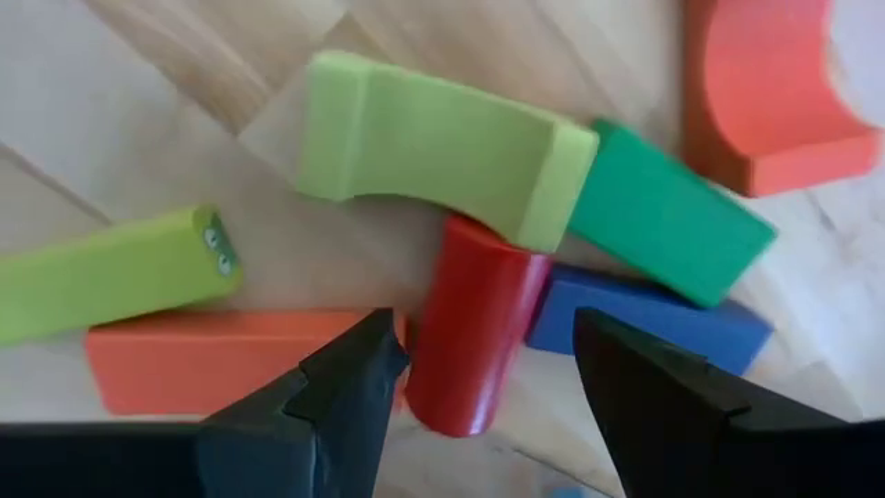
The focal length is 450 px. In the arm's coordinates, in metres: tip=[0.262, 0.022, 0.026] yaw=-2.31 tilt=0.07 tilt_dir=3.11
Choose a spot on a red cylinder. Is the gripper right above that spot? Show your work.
Red cylinder: pixel (474, 323)
Going straight down, the gripper lands at: (490, 316)
Error right in the image: about -0.004 m
Error up in the image: about -0.002 m
Image right, in the arm's axes = (cos(yaw), sin(yaw)) = (cos(-2.31), sin(-2.31)) = (-0.674, -0.739)
Image up, in the arm's axes = (-sin(yaw), cos(yaw)) = (0.739, -0.674)
Move = error right * image right + error up * image up = -0.004 * (-0.674, -0.739) + (-0.002) * (0.739, -0.674) = (0.001, 0.004) m
Goal = tip + move = (0.262, 0.022) + (0.001, 0.004) = (0.263, 0.026) m
Distance to move = sqrt(0.001^2 + 0.004^2) = 0.004 m
Lined up (within 0.02 m)? 0.004 < 0.02, so yes
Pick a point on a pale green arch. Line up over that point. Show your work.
Pale green arch: pixel (436, 145)
Going straight down, the gripper lands at: (490, 316)
Error right in the image: about -0.014 m
Error up in the image: about 0.043 m
Image right, in the arm's axes = (cos(yaw), sin(yaw)) = (cos(-2.31), sin(-2.31)) = (-0.674, -0.739)
Image up, in the arm's axes = (-sin(yaw), cos(yaw)) = (0.739, -0.674)
Move = error right * image right + error up * image up = -0.014 * (-0.674, -0.739) + 0.043 * (0.739, -0.674) = (0.041, -0.019) m
Goal = tip + move = (0.262, 0.022) + (0.041, -0.019) = (0.303, 0.003) m
Distance to move = sqrt(0.041^2 + (-0.019)^2) = 0.045 m
Lined up before moving (within 0.02 m)? 0.045 >= 0.02, so no
